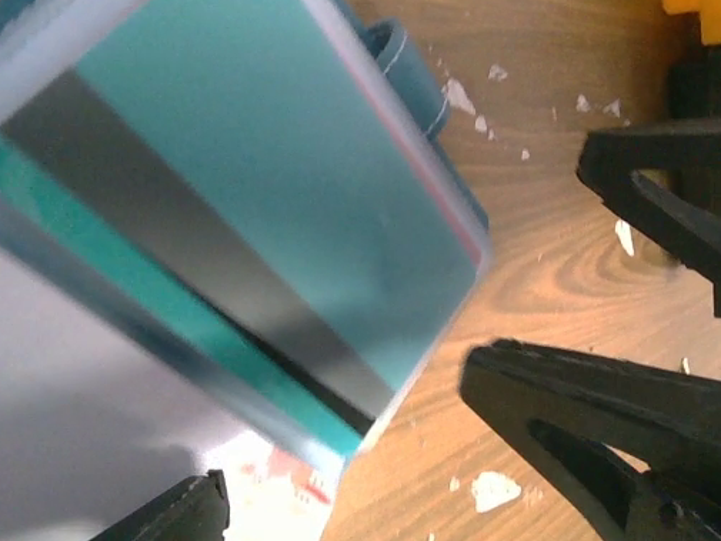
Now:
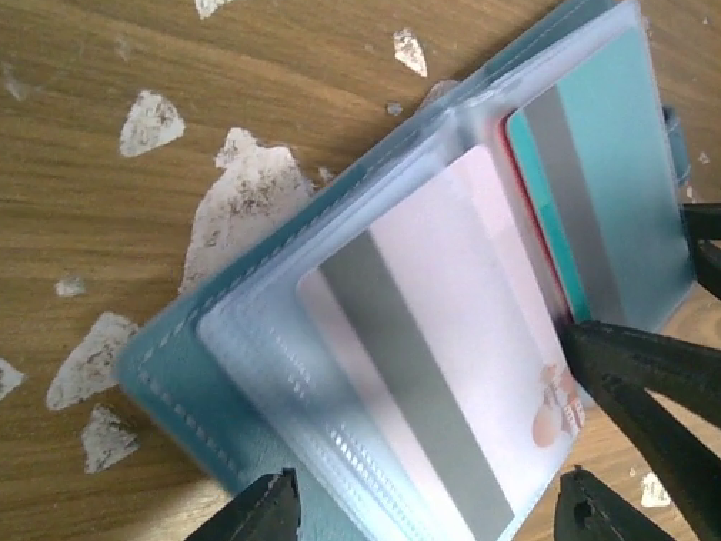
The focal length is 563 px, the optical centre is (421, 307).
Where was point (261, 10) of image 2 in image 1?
out of view
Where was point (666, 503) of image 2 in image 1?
[512, 497]
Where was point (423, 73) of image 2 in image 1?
out of view
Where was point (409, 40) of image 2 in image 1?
out of view
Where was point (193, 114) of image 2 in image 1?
out of view
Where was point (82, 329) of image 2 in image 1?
out of view
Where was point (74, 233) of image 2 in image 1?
out of view
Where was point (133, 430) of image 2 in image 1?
out of view
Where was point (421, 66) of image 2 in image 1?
out of view
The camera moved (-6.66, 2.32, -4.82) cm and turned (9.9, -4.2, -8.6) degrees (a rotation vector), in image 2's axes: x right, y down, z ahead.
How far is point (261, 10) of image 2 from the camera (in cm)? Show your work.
Match in image 1: out of view, so can't triangulate
Estimated depth ≈ 9.8 cm
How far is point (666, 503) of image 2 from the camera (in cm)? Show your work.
Match in image 1: (512, 497)
Lens distortion: small
Corrected for the turn = (512, 497) rotated by (-9.9, 4.2, 8.6) degrees = (524, 633)
Shift in x = 524 − 666 = -142 px
Pixels from centre = 524 − 421 = 103 px
Depth = (focal length × move right − pixels from centre × move ahead) ÷ shift = (563 × (-6.66) − 103 × (-4.82)) ÷ (-142) = (-3749.58 − (-496.46)) ÷ (-142) = -3253.12 ÷ (-142) = 22.9 cm
